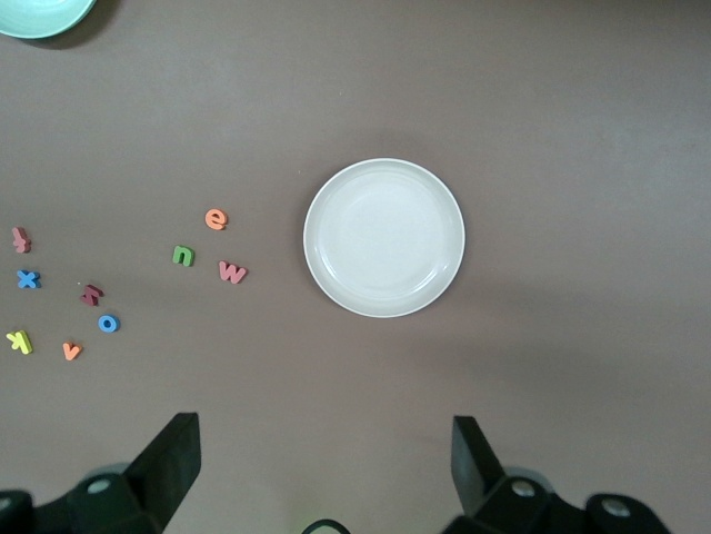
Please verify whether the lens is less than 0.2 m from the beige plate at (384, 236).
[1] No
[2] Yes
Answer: 1
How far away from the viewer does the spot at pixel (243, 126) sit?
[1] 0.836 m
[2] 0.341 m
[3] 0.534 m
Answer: 3
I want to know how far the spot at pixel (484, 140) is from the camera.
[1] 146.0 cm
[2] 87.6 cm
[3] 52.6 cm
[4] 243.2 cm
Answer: 3
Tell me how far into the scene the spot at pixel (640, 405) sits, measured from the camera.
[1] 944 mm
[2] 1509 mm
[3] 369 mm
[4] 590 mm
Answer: 4
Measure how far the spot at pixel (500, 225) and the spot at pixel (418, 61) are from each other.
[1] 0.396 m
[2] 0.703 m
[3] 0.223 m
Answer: 3
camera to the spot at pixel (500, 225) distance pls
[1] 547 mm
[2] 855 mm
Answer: 1
